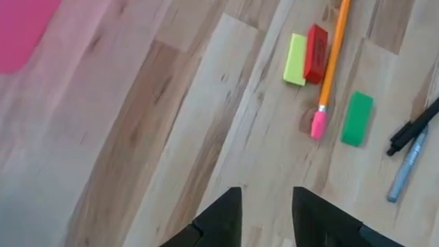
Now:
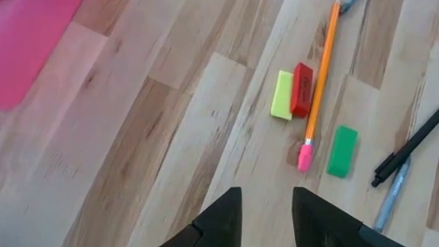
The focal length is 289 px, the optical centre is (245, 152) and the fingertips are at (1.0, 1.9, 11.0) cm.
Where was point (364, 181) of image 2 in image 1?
[379, 150]
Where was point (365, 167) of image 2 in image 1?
[380, 135]
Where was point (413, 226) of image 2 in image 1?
[428, 196]
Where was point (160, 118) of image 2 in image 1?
[169, 82]
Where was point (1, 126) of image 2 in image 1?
[6, 91]
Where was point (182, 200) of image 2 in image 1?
[193, 166]
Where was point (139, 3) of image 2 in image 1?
out of view
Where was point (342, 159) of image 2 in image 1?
[356, 127]
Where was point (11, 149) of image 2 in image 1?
[18, 114]
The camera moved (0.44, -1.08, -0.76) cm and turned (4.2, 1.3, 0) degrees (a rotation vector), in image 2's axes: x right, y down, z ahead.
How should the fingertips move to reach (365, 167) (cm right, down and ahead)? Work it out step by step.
Same point in image 1: (380, 135)
Lens distortion: small
With the camera's turn undone = (380, 135) rotated by (-4.2, -1.3, 0) degrees = (372, 156)
Parallax in y = 156 − 167 = -11 px
Pixels from centre = 156 − 152 = 4 px
Depth = (focal length × move down − pixels from centre × move ahead) / parallax = (289 × (-1.08) − 4 × (-0.76)) / (-11) = (-312.12 − (-3.04)) / (-11) = -309.08 / (-11) = 28.1 cm
Right of the camera = (x − centre x) × depth / focal length = (365 − 245) × 28.1 / 289 = 11.7 cm
Down from the camera = (y − centre y) × depth / focal length = (167 − 152) × 28.1 / 289 = 1.5 cm
From the fingertips = (right, down, depth) − fingertips = (11.7, 1.5, 28.1) − (1.0, 1.9, 11.0) = (10.7, -0.4, 17.1) cm
Between the fingers? no
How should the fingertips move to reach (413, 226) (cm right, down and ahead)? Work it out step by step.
Same point in image 1: (428, 196)
Lens distortion: small
With the camera's turn undone = (428, 196) rotated by (-4.2, -1.3, 0) degrees = (421, 217)
Parallax in y = 217 − 226 = -9 px, too small to triangulate
Depth ≈ 29.2 cm
Right of the camera ≈ 17.2 cm
Down from the camera ≈ 7.6 cm
From the fingertips = (right, down, depth) − fingertips = (17.2, 7.6, 29.2) − (1.0, 1.9, 11.0) = (16.2, 5.7, 18.2) cm
Between the fingers? no
